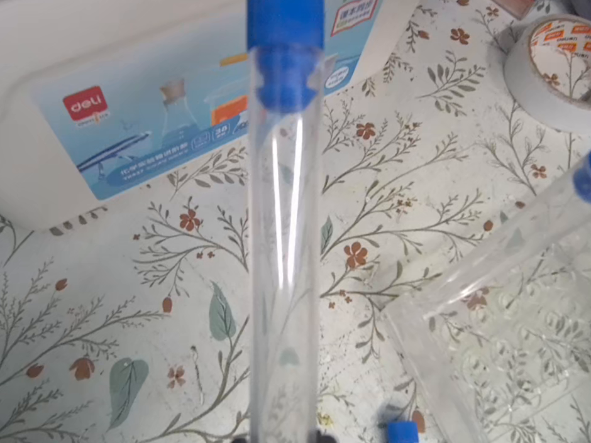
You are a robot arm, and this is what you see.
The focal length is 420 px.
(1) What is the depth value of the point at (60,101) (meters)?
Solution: roughly 0.165 meters
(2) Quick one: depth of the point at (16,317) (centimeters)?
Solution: roughly 22.8 centimeters
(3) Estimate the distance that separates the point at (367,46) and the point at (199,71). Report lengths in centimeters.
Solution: roughly 12.3 centimeters
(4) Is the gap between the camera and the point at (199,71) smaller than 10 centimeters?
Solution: no
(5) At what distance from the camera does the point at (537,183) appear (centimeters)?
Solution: roughly 30.7 centimeters
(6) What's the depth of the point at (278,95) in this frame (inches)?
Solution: roughly 3.1 inches
